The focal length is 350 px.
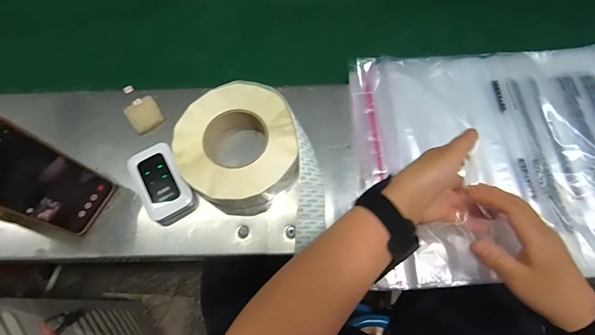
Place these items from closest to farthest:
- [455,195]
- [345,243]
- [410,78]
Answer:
[345,243] → [455,195] → [410,78]

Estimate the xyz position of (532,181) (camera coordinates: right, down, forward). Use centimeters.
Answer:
(28.8, 1.7, 42.3)

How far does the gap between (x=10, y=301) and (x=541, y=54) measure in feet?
3.01

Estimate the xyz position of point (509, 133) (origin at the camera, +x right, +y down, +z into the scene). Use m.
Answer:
(0.274, -0.043, 0.446)

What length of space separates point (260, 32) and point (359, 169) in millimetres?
525

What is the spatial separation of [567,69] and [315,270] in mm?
470

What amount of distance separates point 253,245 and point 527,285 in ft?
0.93

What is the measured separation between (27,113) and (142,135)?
155 mm

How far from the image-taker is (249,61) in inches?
33.49

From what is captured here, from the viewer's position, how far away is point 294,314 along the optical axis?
28.3 centimetres

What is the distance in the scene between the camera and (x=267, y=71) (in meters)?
0.85

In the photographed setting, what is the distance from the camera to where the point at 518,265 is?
314mm

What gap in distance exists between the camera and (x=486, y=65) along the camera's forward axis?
0.49 m

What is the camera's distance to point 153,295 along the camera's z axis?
40.73 inches

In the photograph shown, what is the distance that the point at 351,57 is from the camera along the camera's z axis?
2.441 feet

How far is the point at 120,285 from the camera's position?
107.5cm

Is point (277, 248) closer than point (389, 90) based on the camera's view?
Yes

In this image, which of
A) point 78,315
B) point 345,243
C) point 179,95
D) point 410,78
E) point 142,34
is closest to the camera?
point 345,243

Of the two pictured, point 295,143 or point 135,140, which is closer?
point 295,143

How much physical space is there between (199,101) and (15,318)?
0.48 meters

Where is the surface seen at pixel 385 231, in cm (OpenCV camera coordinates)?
(7.8, 5.7, 30.5)

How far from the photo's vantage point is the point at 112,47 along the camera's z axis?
32.11 inches
